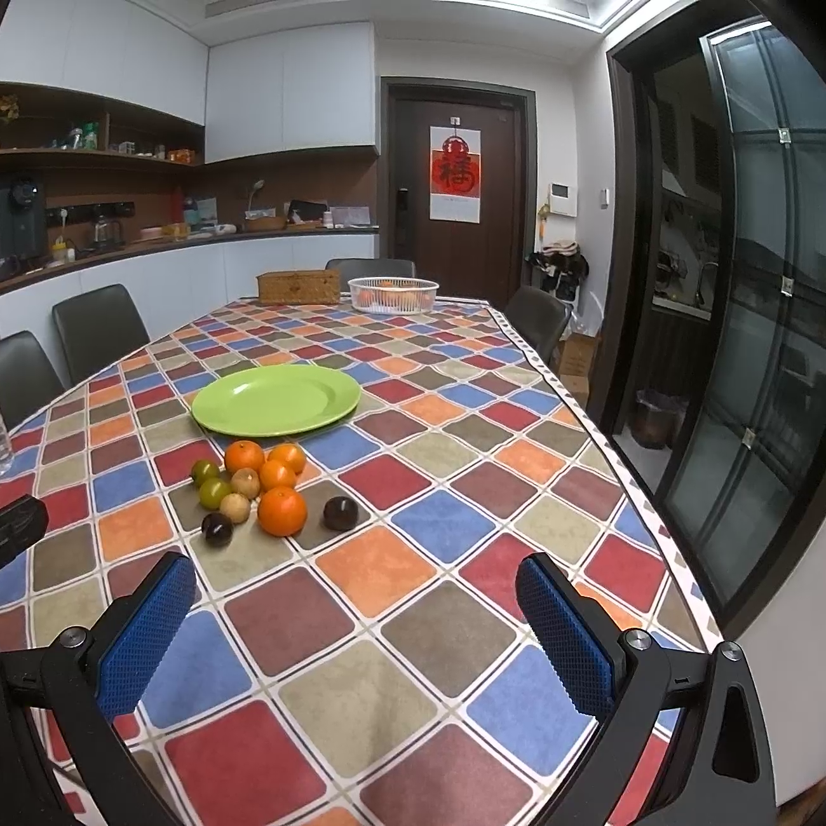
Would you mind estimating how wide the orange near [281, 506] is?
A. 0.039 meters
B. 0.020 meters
A.

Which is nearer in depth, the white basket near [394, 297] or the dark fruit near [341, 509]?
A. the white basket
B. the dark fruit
B.

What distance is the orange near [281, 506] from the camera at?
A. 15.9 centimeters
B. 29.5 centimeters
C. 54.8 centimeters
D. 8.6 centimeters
B.

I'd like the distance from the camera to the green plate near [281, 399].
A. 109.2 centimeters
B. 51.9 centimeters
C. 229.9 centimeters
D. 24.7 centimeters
B.

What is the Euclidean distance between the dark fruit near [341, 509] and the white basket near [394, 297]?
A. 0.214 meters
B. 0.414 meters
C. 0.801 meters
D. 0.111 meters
C.

